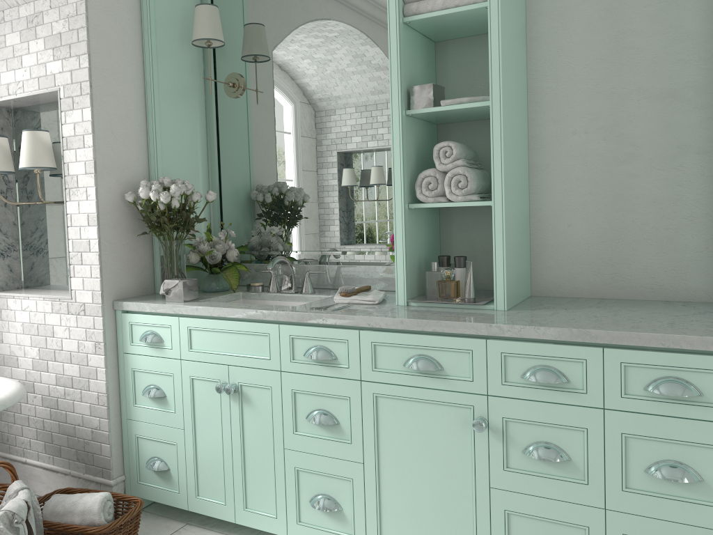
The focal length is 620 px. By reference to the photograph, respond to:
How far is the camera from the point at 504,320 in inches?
91.9

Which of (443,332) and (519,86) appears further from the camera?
(519,86)

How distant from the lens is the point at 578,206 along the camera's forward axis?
9.16ft

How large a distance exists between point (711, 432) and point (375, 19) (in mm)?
2391

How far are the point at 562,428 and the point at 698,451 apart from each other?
1.38 ft

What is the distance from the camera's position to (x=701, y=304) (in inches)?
99.5

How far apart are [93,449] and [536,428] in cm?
233

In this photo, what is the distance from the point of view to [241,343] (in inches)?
112

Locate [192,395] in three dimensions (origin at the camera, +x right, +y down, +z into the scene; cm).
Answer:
(-80, 75, 301)

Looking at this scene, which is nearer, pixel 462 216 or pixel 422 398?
pixel 422 398

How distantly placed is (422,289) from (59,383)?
2062 mm

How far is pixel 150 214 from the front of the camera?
3184 millimetres

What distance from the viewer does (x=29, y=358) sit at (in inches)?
137

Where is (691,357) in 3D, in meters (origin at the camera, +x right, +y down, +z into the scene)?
(1.07, 0.37, 1.97)

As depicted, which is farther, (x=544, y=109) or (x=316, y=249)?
(x=316, y=249)

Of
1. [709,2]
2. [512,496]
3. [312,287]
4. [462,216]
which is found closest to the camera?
[512,496]

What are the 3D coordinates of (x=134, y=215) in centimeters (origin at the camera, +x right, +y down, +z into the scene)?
(-121, -14, 336)

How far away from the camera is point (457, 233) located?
10.1 ft

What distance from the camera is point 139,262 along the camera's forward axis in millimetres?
3391

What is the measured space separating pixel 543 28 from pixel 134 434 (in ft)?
9.36

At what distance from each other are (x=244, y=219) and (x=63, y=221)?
1.03m

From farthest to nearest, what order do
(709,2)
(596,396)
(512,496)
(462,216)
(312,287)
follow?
1. (312,287)
2. (462,216)
3. (709,2)
4. (512,496)
5. (596,396)

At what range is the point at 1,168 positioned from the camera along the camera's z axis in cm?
340
